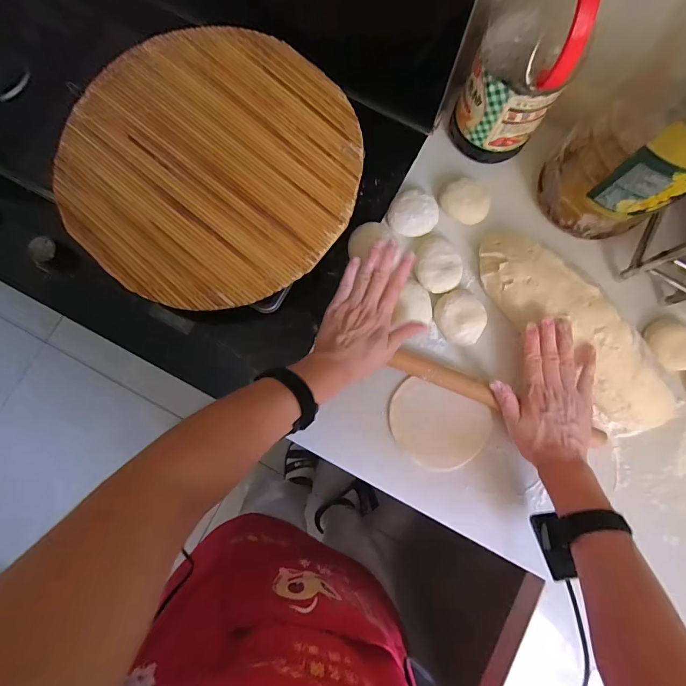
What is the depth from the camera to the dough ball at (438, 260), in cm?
53.2
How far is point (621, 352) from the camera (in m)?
0.470
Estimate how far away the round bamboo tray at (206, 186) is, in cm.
50.6
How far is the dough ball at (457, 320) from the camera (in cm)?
52.3
